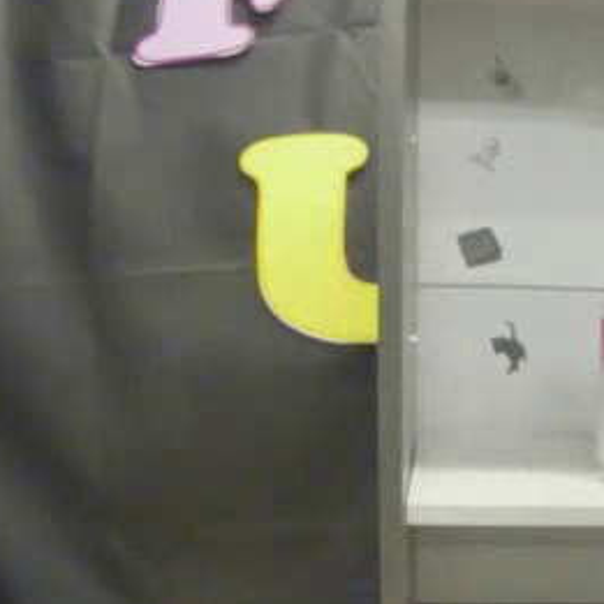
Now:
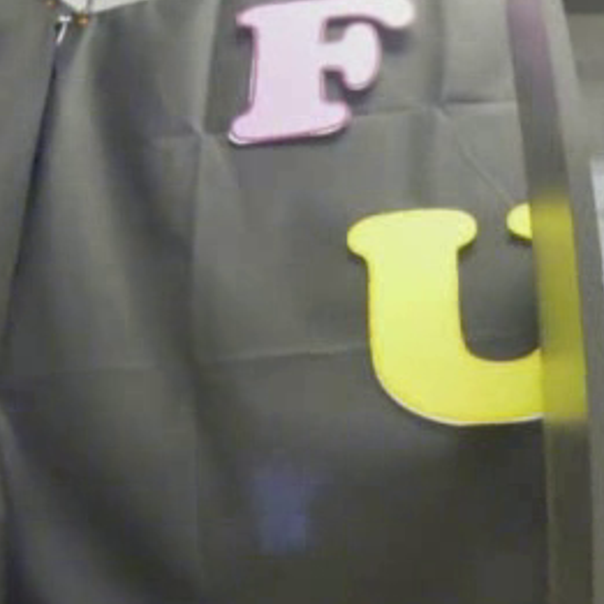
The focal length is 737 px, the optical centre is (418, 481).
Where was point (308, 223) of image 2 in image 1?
[206, 143]
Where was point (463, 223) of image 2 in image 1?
[355, 148]
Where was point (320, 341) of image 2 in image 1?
[211, 259]
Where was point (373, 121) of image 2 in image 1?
[277, 43]
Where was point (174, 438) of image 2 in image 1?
[74, 353]
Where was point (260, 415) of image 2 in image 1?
[152, 332]
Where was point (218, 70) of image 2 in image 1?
out of view
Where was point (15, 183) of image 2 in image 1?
out of view
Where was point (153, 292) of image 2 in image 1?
[56, 212]
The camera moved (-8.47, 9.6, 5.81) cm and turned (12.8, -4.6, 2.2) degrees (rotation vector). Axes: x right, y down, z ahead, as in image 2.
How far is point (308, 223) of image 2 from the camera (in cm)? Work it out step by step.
In image 1: (206, 143)
Lens distortion: too large to triangulate
Estimated depth ≈ 94.0 cm
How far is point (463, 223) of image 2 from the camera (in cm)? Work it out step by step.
In image 1: (355, 148)
Lens distortion: too large to triangulate
Estimated depth ≈ 90.5 cm
